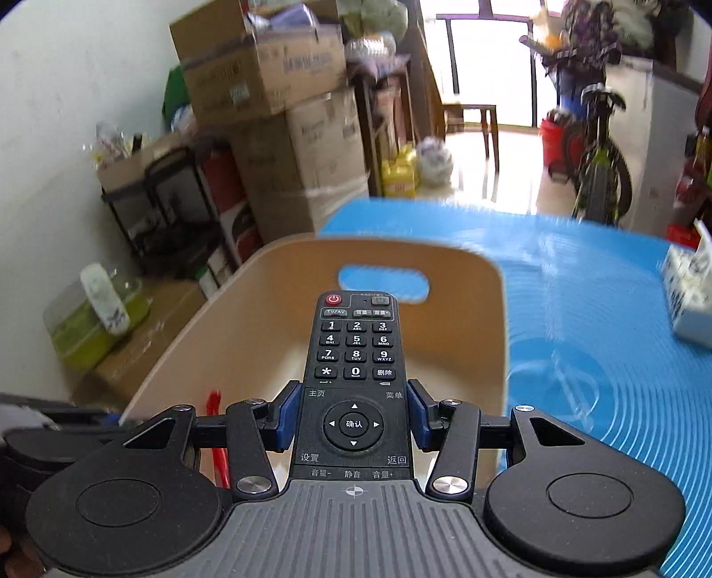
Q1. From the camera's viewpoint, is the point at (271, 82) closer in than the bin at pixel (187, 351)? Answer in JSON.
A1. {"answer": false}

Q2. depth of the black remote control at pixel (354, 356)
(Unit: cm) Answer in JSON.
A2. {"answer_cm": 13}

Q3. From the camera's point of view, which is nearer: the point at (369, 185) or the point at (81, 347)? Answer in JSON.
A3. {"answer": "point at (81, 347)"}

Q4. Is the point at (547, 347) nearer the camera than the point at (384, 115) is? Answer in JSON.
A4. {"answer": true}

